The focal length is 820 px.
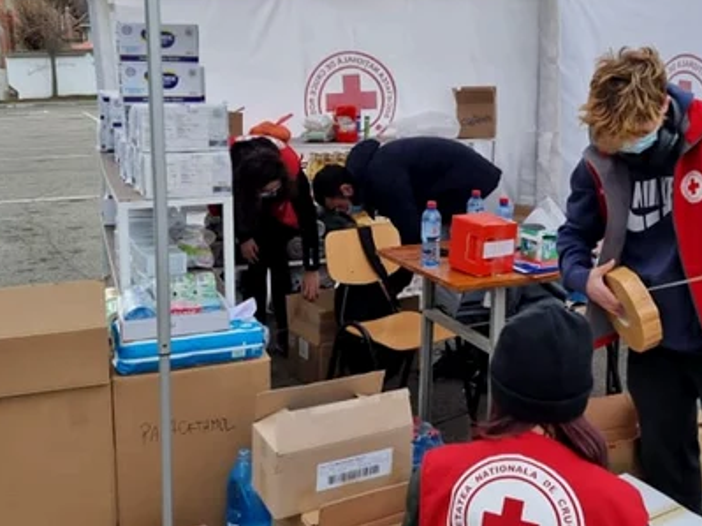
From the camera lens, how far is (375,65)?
17.7ft

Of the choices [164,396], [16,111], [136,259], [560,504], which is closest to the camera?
[560,504]

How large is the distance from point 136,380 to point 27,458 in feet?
1.12

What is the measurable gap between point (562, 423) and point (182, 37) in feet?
9.32

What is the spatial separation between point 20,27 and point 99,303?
3923 centimetres

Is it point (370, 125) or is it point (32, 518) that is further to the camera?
point (370, 125)

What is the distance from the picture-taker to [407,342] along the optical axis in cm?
347

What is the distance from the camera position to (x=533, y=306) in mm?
1221

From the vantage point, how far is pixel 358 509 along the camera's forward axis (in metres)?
2.14

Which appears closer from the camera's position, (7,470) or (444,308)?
(7,470)

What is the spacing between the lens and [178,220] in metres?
3.50

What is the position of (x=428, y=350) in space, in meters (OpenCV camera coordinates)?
(0.31, 0.35, 3.32)

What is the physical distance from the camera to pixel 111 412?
8.11 ft

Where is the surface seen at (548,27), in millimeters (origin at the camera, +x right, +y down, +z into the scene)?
(1353, -1619, 5441)

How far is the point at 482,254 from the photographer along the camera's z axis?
2872 mm

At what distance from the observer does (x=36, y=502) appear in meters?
2.46

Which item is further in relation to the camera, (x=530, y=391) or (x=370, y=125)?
(x=370, y=125)

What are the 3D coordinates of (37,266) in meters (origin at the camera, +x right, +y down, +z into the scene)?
(-2.32, 0.01, 6.42)

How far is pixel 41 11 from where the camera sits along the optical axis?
37.1 m

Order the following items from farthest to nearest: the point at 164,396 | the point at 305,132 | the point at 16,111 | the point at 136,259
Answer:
the point at 16,111 > the point at 305,132 > the point at 136,259 > the point at 164,396

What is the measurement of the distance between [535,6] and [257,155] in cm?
269

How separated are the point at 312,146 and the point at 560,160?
1760mm

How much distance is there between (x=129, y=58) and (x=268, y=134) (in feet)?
3.19
